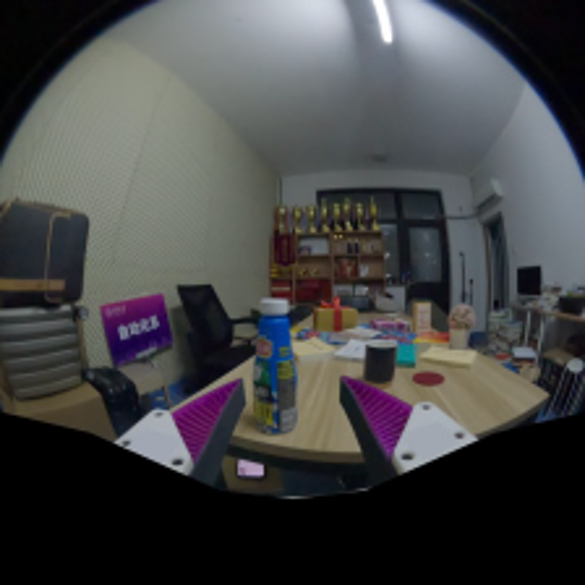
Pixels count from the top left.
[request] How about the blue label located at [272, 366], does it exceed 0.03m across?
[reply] Yes
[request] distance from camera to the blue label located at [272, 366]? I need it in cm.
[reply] It's 32.2cm away.
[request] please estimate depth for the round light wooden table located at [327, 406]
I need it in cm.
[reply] It's roughly 41.5cm from the lens.
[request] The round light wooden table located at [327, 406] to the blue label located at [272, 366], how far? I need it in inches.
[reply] Approximately 7.1in.
